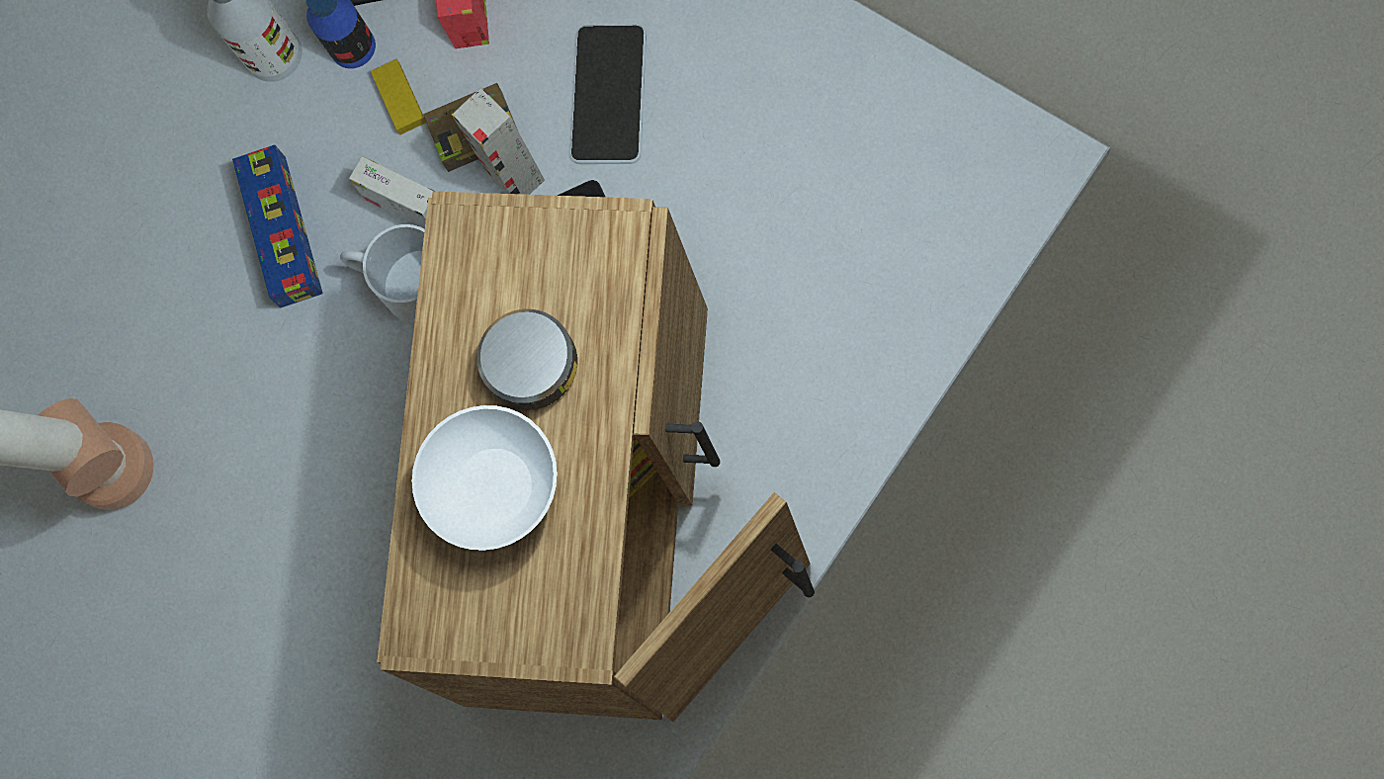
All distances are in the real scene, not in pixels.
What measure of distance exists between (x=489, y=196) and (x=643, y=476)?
369mm

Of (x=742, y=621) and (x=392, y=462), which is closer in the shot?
(x=742, y=621)

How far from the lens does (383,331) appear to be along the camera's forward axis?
89.22 inches

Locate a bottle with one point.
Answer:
(341, 32)

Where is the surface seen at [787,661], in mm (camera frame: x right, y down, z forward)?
(130, 370, 2898)

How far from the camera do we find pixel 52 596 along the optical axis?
7.342 feet

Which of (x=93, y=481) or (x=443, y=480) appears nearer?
(x=443, y=480)

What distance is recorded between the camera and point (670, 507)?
2172mm

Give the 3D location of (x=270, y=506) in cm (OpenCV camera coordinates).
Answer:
(-44.2, 12.3, 223.4)

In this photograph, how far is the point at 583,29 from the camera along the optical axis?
2.315m

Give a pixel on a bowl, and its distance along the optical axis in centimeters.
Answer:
(484, 477), 186.5 centimeters

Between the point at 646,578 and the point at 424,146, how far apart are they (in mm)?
539

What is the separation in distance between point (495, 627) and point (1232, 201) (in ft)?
5.067

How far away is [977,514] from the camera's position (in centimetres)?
291.6

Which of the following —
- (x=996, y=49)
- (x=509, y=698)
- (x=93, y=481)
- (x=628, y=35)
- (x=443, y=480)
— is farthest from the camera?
(x=996, y=49)

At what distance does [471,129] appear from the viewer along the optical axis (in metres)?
2.105

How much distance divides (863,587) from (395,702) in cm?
91.6

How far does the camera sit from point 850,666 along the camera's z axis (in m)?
2.887

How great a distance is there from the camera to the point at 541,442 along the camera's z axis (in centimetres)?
183.7
